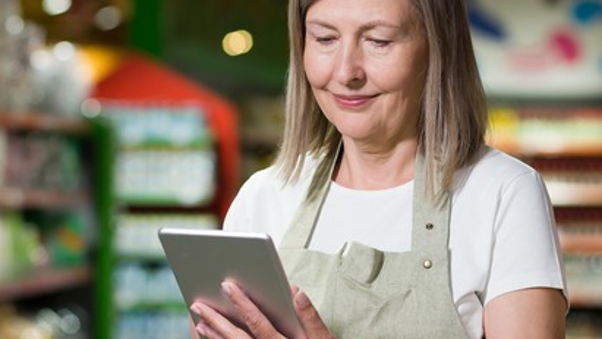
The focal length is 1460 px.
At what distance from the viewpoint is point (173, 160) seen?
31.6 ft

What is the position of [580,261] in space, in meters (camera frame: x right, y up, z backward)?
(2.63, -0.87, -13.67)

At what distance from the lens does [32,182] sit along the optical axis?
21.9 feet

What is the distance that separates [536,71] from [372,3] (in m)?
11.6

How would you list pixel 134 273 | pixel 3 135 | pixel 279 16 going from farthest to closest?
pixel 279 16 > pixel 134 273 > pixel 3 135

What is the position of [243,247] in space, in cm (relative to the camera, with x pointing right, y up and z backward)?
(-7, -10, -187)

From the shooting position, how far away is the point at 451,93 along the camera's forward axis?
213 cm

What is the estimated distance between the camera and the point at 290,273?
2.17 meters

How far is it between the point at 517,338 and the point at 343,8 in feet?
1.73

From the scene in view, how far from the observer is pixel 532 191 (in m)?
2.10

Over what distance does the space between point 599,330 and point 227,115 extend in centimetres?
549

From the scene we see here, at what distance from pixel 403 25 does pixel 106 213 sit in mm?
5385

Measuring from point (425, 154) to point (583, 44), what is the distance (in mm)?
11455

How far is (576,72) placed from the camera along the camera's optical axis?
13424 millimetres

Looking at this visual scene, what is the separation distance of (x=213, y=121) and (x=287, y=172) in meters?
7.51

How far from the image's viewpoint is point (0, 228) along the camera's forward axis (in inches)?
242

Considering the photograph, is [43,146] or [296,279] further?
[43,146]

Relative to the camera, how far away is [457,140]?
2133 mm

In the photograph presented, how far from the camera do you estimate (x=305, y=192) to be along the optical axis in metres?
2.26

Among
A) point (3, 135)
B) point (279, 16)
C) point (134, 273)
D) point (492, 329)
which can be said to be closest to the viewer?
point (492, 329)

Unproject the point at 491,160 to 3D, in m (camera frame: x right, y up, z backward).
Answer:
(0.28, 0.01, -2.15)

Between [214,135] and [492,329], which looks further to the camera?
[214,135]

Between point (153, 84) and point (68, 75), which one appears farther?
point (153, 84)
